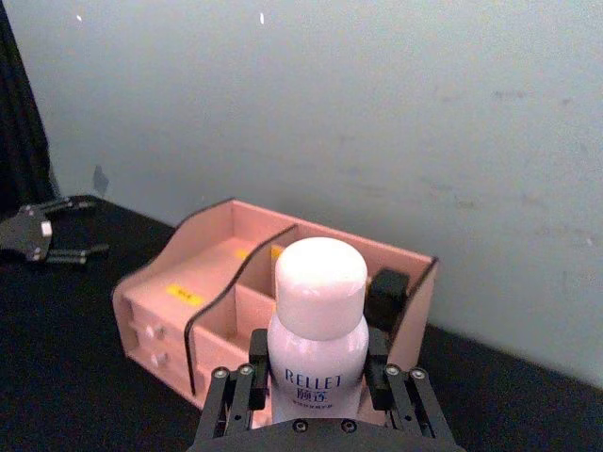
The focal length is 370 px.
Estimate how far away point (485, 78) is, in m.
0.371
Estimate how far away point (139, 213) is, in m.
0.793
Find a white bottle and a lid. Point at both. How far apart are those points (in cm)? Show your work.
White bottle: at (317, 330), depth ≈ 13.0 cm
Lid: at (321, 270), depth ≈ 12.6 cm
Gap in the image plane ≈ 2.1 cm
Depth gap = 13.0 − 12.6 = 0.4 cm
Total distance = √(gap in the image plane² + depth gap²) = √(2.1² + 0.4²) = 2.1 cm
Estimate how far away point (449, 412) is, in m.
0.362
